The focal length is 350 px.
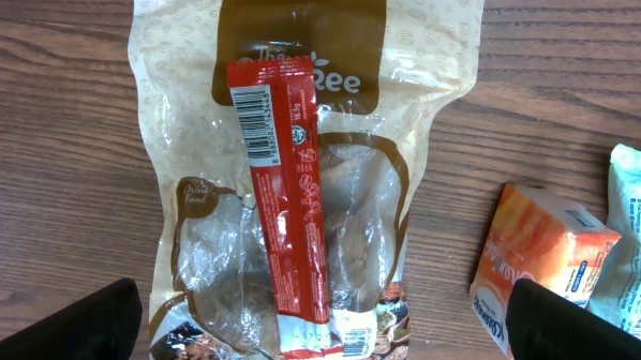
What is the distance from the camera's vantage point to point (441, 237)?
0.196 m

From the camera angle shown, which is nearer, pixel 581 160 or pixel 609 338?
pixel 609 338

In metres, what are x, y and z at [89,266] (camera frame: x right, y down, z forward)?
(-0.141, 0.053, 0.210)

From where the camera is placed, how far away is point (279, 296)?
0.175 metres

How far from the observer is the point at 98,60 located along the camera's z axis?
167mm

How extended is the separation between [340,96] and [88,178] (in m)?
0.148

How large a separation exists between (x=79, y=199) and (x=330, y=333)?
6.19 inches

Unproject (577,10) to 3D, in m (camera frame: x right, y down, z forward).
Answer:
(0.114, -0.076, 0.153)

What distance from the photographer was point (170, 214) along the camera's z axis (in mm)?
176

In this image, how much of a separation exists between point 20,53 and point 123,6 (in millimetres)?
59

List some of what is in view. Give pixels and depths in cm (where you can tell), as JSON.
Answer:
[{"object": "small orange box", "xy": [541, 261], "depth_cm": 14.6}, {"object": "pale blue packet", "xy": [638, 228], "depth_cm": 15.9}, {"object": "clear brown-and-cream pouch", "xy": [193, 251]}, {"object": "counter", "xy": [60, 175], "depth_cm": 18.9}, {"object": "red stick", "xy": [289, 208], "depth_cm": 15.1}]

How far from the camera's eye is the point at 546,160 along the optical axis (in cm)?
17.8

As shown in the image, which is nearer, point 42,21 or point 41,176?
point 42,21

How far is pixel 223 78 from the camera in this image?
0.473 ft

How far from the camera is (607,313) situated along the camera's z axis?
0.613 feet

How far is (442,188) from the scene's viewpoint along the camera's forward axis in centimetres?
18.6

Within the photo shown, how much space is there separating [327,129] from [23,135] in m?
0.165

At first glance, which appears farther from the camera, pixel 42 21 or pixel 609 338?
pixel 42 21
